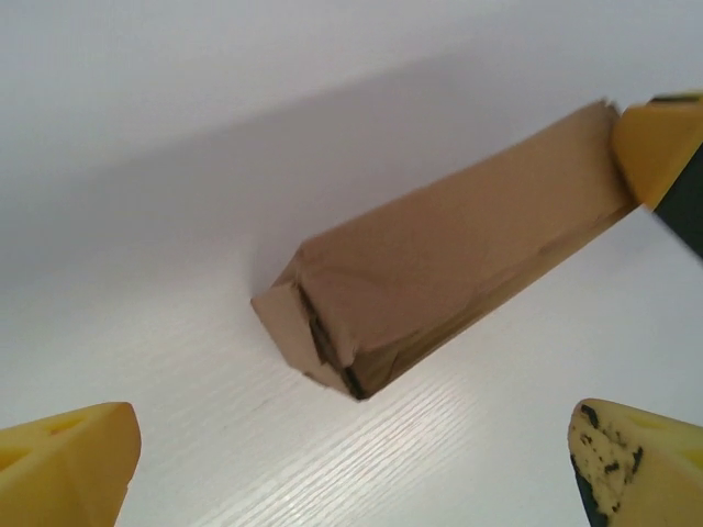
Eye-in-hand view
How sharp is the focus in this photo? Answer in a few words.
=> Soft and slightly blurry
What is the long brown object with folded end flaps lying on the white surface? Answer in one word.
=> Box
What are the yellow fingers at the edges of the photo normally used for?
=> They are normally used for gripping and holding objects.
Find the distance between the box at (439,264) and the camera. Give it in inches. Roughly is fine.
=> 5 in
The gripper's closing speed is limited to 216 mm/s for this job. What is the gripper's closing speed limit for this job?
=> The closing speed limit is 216 mm/s.
